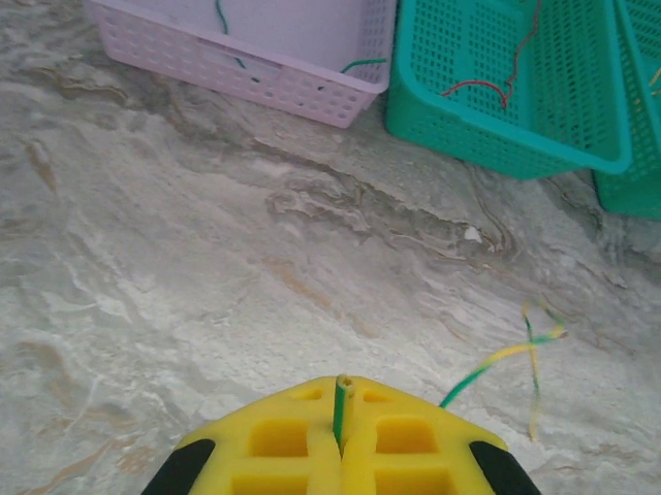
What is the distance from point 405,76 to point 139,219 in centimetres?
25.0

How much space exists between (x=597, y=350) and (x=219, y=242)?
425 mm

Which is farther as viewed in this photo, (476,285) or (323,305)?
(476,285)

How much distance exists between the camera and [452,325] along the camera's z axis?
0.402 meters

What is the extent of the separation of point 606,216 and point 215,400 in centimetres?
51.7

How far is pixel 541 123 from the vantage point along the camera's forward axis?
1.643ft

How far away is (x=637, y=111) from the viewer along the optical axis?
460 mm

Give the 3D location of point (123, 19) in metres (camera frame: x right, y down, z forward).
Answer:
(-0.163, -0.176, 0.308)

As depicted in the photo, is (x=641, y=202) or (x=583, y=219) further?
(x=583, y=219)

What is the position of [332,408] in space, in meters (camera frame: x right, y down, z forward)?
(-0.001, 0.030, 0.075)

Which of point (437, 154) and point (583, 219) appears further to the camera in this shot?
point (583, 219)

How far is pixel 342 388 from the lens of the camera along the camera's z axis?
0.262 feet

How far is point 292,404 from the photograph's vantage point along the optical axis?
7.6cm

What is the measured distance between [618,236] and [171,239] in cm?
53.1

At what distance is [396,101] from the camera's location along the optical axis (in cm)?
39.0

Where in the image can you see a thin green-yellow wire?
(493,362)

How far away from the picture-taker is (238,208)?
365 mm

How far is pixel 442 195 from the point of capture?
1.456 ft
